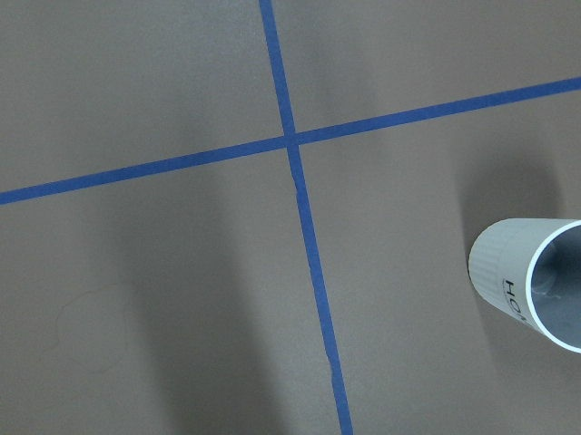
* **the spot at <519, 37> depth (centimetres):** 34.0
* **depth to the spot at <197, 343> (centimetres):** 35.8
* **est. distance the spot at <515, 91> to the spot at <197, 343> (centimetres):** 33.8
* **sensor-to-spot at <515, 91> distance (centimetres):** 34.2
